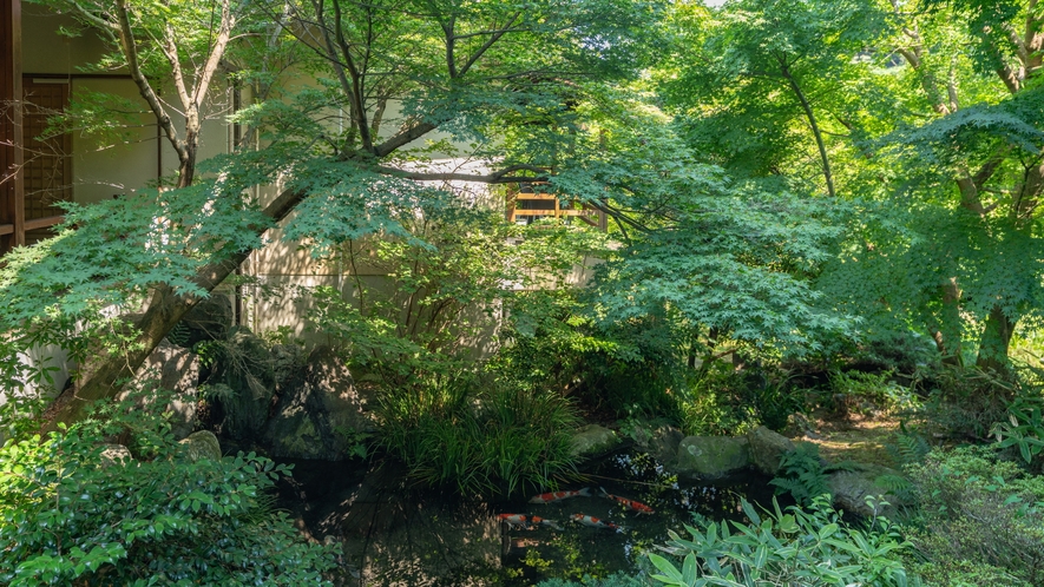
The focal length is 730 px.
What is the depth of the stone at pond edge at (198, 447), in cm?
662.9
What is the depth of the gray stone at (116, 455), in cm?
525.8
